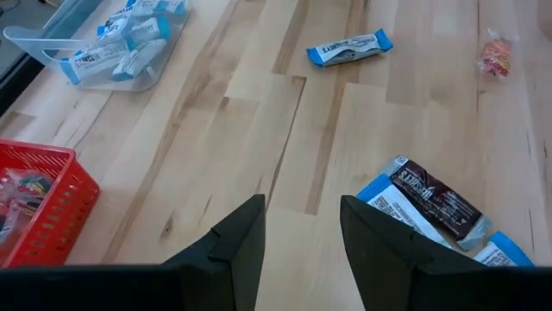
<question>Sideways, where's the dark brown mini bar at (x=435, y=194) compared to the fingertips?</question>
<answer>Right by 11.8 cm</answer>
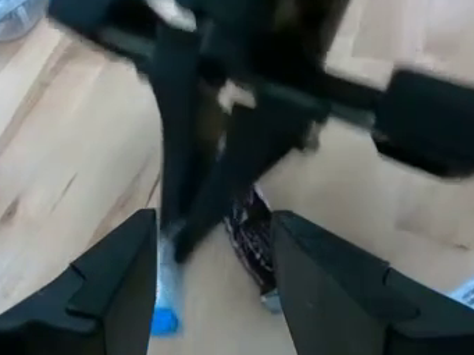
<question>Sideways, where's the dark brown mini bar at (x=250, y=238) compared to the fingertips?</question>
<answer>Right by 2.9 cm</answer>
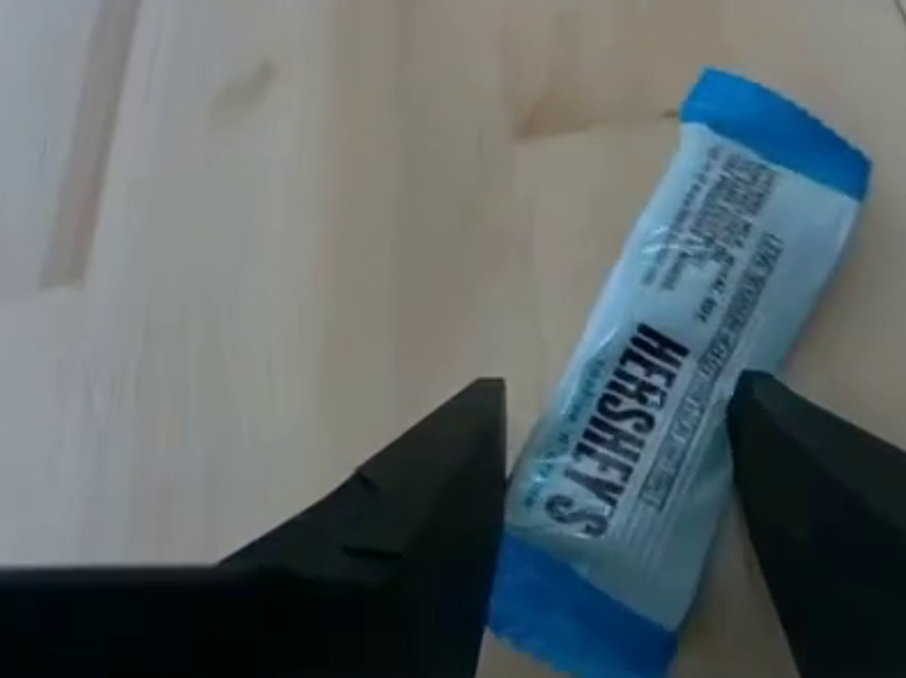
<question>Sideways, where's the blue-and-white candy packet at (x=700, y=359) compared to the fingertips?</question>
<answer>Right by 0.9 cm</answer>
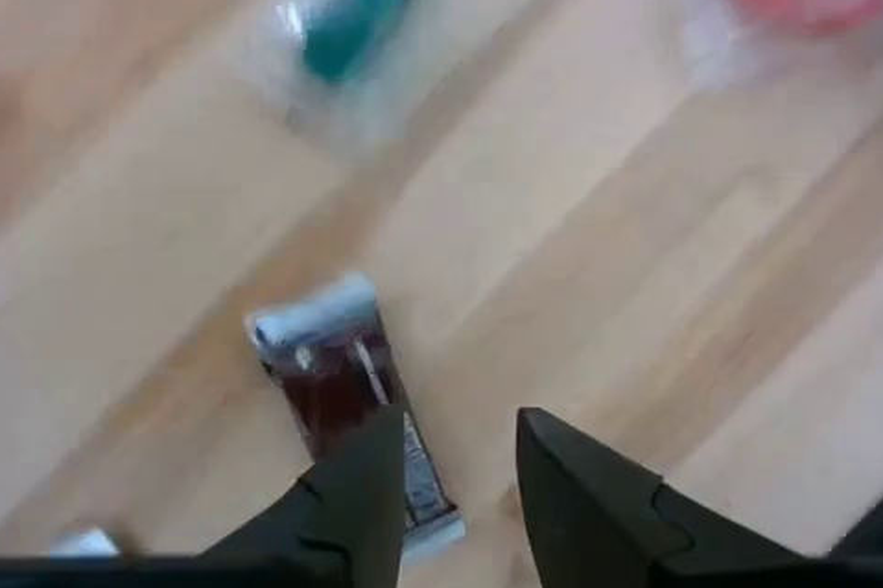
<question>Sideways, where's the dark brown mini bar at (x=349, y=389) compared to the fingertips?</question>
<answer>Left by 2.5 cm</answer>
